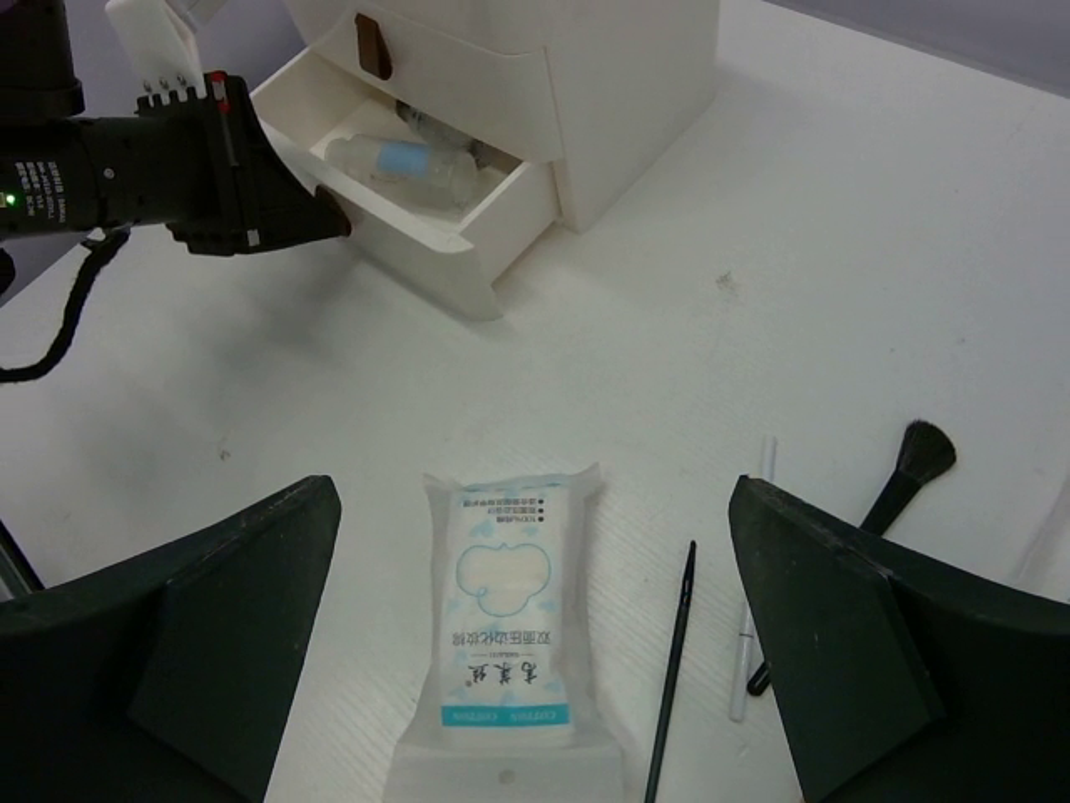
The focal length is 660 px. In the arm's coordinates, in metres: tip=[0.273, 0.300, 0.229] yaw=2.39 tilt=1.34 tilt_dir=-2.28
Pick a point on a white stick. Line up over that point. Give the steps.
White stick: at (741, 686)
Where the gripper would land: (609, 636)
Offset right in the image: about 0.064 m
Offset up in the image: about -0.026 m
Image right, in the arm's axes = (cos(yaw), sin(yaw)) = (cos(2.39), sin(2.39)) = (-0.731, 0.683)
Image up, in the arm's axes = (-sin(yaw), cos(yaw)) = (-0.683, -0.731)
Move = offset right * image right + offset up * image up = 0.064 * (-0.731, 0.683) + (-0.026) * (-0.683, -0.731) = (-0.029, 0.063) m
Target = tip + move = (0.273, 0.300) + (-0.029, 0.063) = (0.244, 0.363) m
Distance to move = sqrt((-0.029)^2 + 0.063^2) = 0.069 m
Lined up before the move (within 0.02 m)? 0.069 >= 0.02, so no
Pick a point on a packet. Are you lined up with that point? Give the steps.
Packet: at (507, 726)
Where the gripper would land: (609, 636)
Offset right in the image: about -0.047 m
Offset up in the image: about -0.044 m
Image right, in the arm's axes = (cos(yaw), sin(yaw)) = (cos(2.39), sin(2.39)) = (-0.731, 0.683)
Image up, in the arm's axes = (-sin(yaw), cos(yaw)) = (-0.683, -0.731)
Move = offset right * image right + offset up * image up = -0.047 * (-0.731, 0.683) + (-0.044) * (-0.683, -0.731) = (0.064, 0.000) m
Target = tip + move = (0.273, 0.300) + (0.064, 0.000) = (0.337, 0.300) m
Distance to move = sqrt(0.064^2 + 0.000^2) = 0.064 m
Lined up (within 0.02 m)? 0.064 >= 0.02, so no
